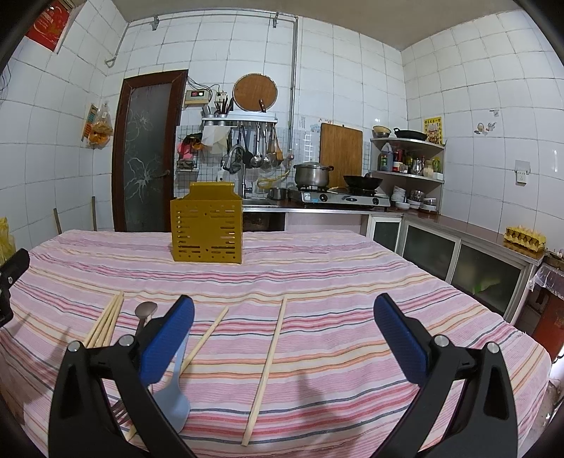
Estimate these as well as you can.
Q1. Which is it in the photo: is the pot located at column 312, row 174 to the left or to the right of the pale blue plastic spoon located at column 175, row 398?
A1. right

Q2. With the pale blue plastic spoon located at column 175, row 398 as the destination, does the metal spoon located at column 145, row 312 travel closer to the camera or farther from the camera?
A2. closer

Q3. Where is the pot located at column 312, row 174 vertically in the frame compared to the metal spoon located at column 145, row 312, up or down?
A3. up

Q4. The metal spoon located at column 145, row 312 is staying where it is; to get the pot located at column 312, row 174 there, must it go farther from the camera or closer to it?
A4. closer

